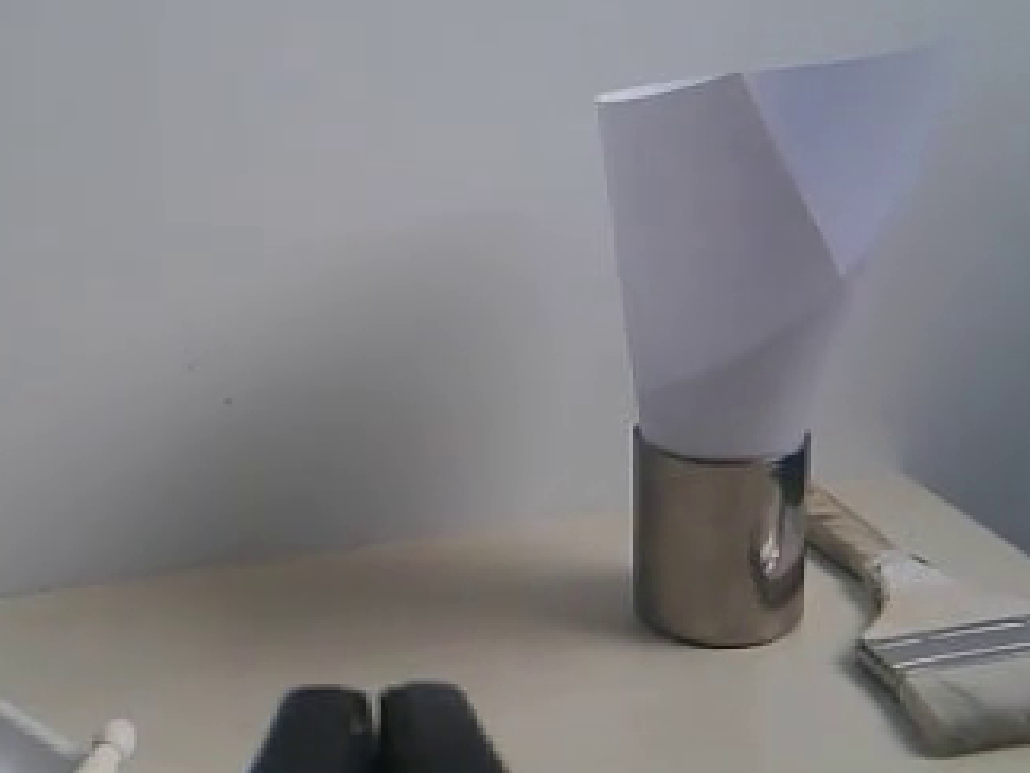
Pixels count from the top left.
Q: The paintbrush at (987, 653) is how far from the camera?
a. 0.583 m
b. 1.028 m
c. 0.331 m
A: a
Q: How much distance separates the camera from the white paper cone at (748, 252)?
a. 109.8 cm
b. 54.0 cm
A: b
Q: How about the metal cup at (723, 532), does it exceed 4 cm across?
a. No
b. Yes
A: b
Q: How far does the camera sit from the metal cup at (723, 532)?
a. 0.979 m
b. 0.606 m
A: b
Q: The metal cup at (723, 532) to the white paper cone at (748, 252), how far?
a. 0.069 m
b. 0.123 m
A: b
